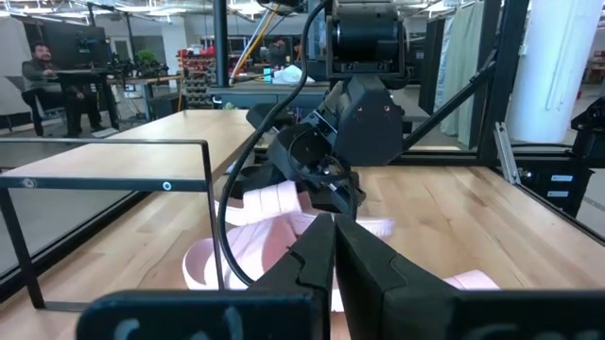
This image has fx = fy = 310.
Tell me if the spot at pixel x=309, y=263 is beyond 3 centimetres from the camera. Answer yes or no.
Yes
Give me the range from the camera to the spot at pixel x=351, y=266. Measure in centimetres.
8 centimetres from the camera.
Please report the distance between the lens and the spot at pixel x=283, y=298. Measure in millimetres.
35 millimetres from the camera.
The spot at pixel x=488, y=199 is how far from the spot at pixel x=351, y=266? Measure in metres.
Roughly 0.58 metres.
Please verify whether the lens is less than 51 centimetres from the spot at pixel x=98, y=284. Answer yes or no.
Yes
